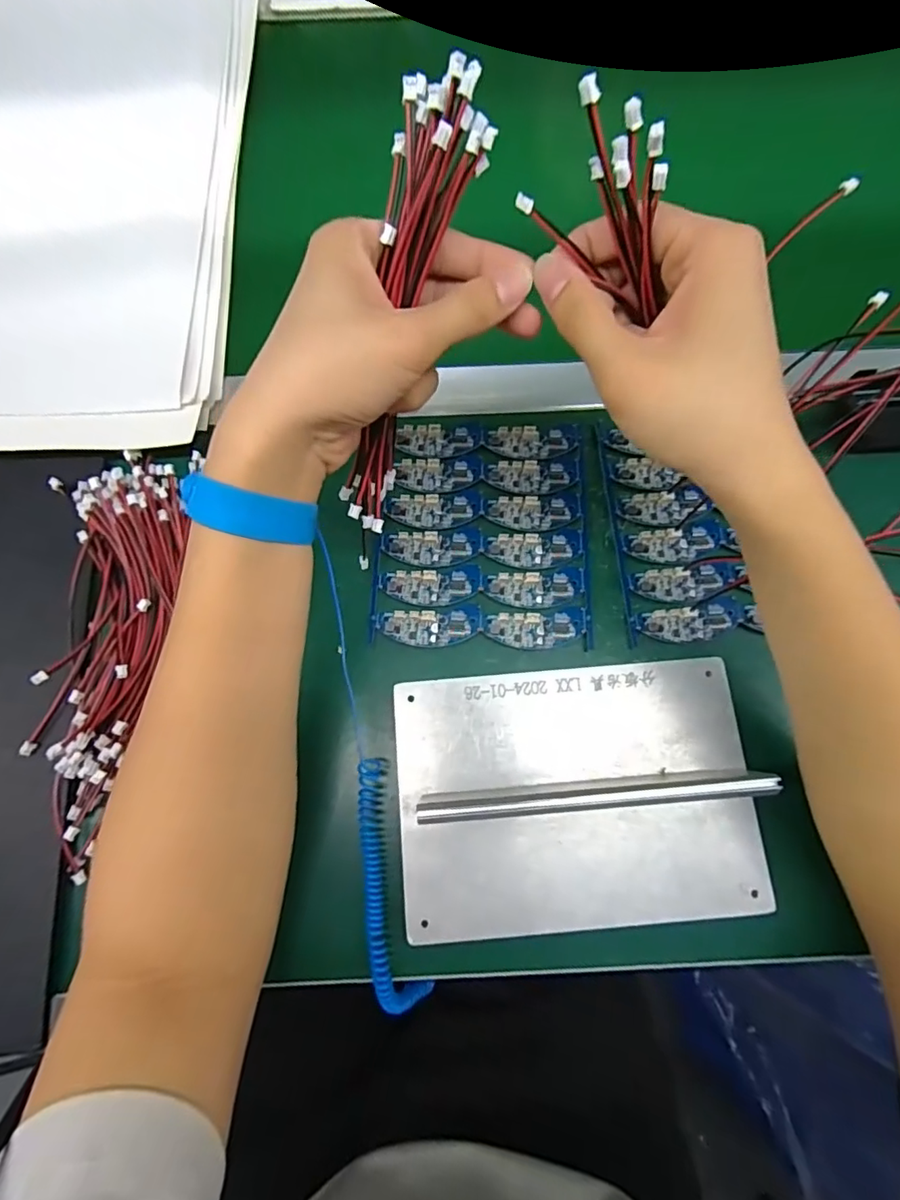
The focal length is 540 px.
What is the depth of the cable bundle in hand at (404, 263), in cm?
25.4
